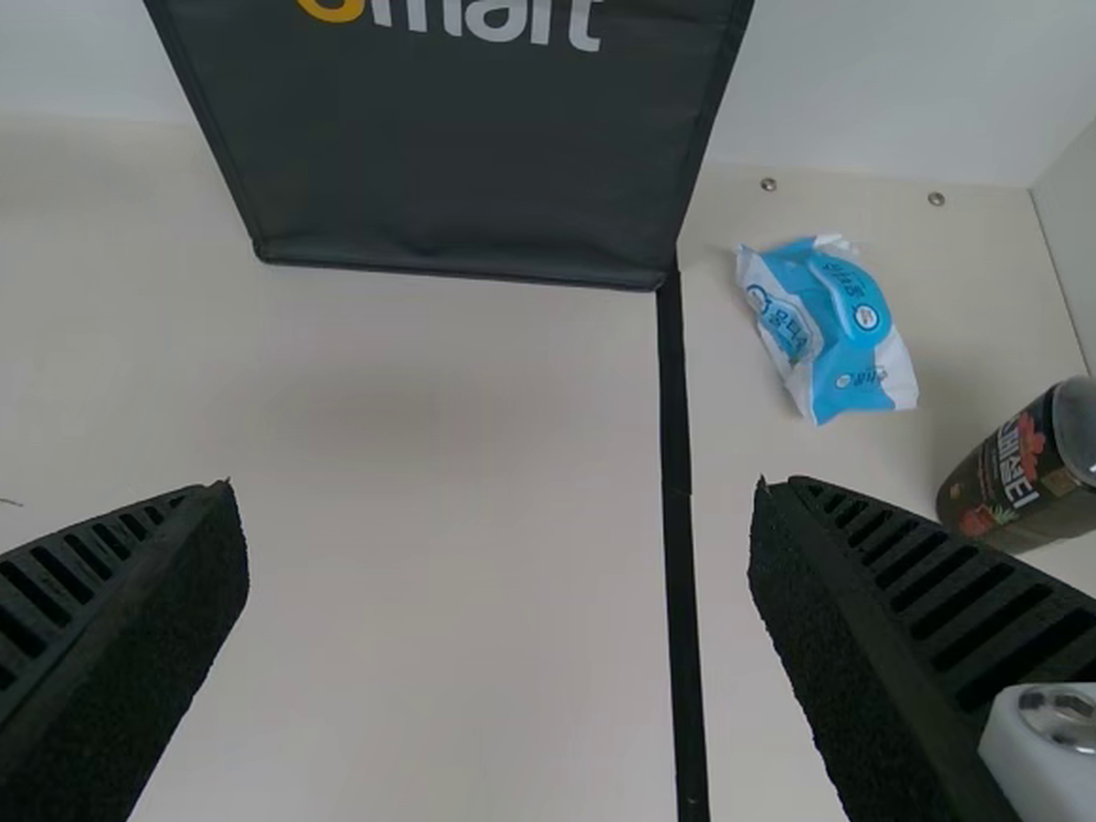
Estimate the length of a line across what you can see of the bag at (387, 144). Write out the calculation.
Actual span: about 29.3 cm
Edges: (210, 144), (705, 144)
Apparent span = 705 - 210 = 495 px
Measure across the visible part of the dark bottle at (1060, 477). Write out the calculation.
Actual span: about 7.5 cm
Edges: (1031, 405), (1083, 533)
Apparent span = sqrt((1083 - 1031)^2 + (533 - 405)^2) = 138 px
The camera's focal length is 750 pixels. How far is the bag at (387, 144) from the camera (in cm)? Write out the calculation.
Depth = focal length * actual span / apparent span = 750 * 29.3 / 495 = 44.4 cm
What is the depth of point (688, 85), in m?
0.394
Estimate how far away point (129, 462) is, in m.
0.455
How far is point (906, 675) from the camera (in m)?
0.072
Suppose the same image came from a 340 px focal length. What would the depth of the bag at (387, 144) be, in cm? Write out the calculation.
Depth = focal length * actual span / apparent span = 340 * 29.3 / 495 = 20.1 cm
